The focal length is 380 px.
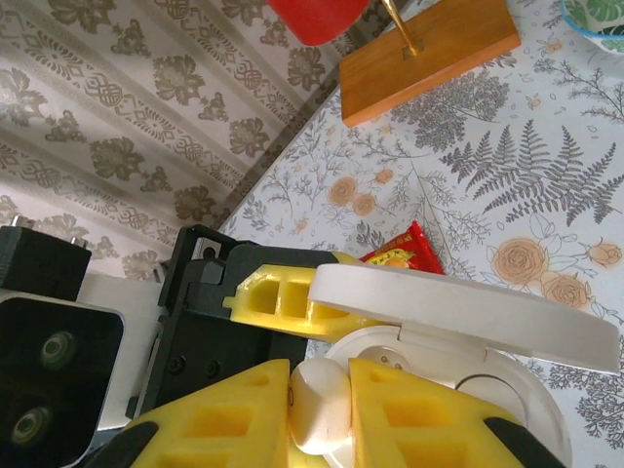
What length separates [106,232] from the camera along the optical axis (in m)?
0.58

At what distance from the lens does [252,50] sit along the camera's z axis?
546 mm

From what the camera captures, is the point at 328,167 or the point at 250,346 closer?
the point at 250,346

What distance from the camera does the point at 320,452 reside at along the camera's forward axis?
0.279ft

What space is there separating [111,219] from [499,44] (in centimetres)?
56.3

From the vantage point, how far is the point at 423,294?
6.6 centimetres

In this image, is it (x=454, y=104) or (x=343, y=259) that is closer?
(x=343, y=259)

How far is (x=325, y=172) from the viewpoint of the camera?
19.59 inches

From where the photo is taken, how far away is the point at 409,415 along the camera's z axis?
0.07 meters

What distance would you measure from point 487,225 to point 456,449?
0.32 m

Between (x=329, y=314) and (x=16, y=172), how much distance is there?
545mm

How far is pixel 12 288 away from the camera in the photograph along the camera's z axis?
0.09 metres

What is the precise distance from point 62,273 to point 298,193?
0.41 m

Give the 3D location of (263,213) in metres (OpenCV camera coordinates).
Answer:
(-0.072, -0.029, 0.540)

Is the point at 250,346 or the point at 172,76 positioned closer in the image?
the point at 250,346

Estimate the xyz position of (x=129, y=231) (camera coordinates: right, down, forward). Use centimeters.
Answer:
(-29.3, -0.3, 59.9)

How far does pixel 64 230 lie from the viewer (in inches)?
21.56

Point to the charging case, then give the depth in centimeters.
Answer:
(492, 390), 8.2 centimeters

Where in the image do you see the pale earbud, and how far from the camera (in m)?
(318, 400), 0.081 m
